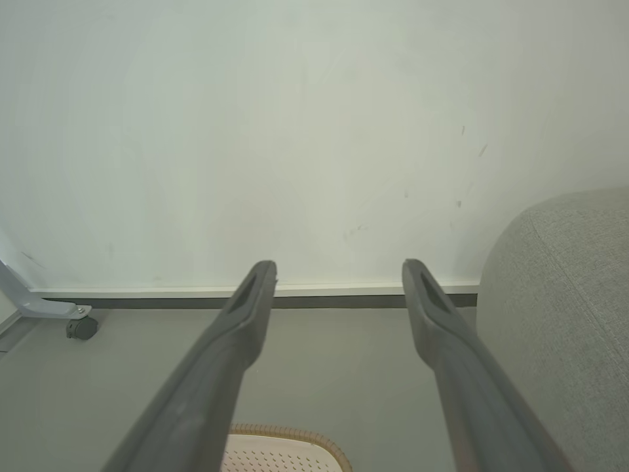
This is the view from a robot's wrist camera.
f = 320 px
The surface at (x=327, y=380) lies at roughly 566 mm from the camera.
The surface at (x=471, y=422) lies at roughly 57 mm from the camera.
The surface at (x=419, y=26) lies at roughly 411 mm from the camera.
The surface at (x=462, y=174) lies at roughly 488 mm from the camera.
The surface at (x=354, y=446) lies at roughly 460 mm from the camera.
